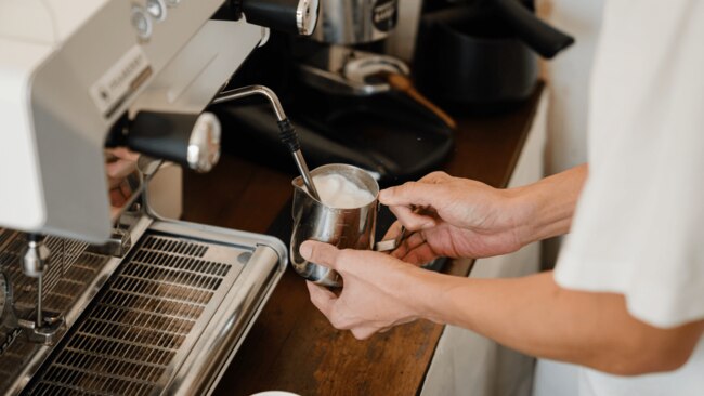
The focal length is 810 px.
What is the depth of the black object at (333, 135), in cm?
115.4
